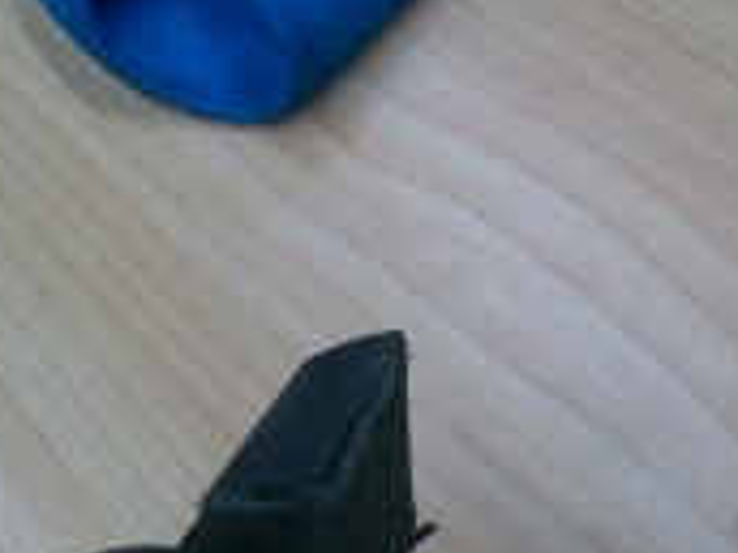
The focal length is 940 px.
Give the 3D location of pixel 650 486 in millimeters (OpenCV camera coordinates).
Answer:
(42, 32, 134)

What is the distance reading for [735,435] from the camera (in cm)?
13.6

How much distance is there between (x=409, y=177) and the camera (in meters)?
0.17

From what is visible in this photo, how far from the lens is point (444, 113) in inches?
7.18

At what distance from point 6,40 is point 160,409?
0.10m

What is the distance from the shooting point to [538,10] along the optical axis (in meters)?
0.20

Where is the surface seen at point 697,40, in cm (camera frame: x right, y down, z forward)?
(6.7, -4.9, 18.6)

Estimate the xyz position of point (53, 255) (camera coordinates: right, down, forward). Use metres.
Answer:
(-0.052, -0.003, 0.174)

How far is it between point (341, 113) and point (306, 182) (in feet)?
0.06

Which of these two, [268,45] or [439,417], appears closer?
[439,417]

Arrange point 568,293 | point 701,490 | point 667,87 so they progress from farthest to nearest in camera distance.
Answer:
point 667,87, point 568,293, point 701,490

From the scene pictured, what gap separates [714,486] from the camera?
132 mm

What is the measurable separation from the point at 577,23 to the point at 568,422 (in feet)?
0.30

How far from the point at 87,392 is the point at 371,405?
3.32 inches

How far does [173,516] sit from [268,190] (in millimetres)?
61

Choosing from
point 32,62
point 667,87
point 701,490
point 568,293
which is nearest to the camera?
point 701,490

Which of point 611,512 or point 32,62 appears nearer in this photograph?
point 611,512

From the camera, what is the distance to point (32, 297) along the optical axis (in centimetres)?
16.9

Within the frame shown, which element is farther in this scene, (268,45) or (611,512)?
(268,45)

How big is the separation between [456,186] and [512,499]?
61mm

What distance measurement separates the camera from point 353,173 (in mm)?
176

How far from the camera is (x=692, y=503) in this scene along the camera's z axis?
13.1 centimetres

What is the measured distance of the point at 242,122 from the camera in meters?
0.19
